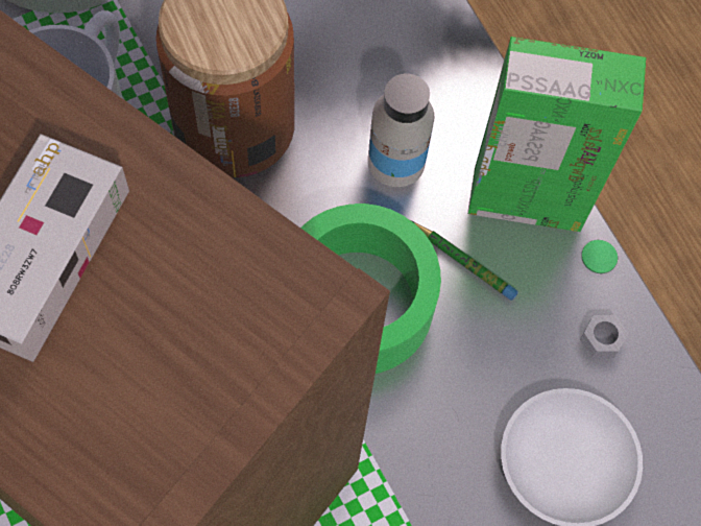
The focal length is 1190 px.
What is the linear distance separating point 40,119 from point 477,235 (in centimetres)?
39.9

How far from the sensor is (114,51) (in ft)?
2.801

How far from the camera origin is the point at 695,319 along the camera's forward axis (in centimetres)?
164.3

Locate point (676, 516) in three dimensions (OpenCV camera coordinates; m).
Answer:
(0.209, 0.162, 0.766)

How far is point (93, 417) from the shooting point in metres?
0.461

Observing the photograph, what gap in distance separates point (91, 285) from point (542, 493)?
38.8 centimetres

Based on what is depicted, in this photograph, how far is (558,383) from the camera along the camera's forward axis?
31.43 inches

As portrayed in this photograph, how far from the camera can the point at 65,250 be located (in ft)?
1.520

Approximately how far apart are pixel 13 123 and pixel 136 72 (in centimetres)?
38.0

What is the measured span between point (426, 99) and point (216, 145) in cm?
14.5

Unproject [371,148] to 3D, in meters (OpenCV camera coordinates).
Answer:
(0.015, -0.080, 0.828)

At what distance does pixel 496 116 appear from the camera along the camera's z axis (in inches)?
28.38

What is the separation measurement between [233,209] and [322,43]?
16.76 inches

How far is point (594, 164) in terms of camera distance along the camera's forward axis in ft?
2.473

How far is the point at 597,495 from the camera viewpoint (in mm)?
764

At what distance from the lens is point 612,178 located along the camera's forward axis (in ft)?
5.661

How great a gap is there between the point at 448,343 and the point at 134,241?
1.173 ft

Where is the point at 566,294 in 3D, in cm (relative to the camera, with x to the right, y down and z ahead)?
(15.0, 2.2, 82.4)
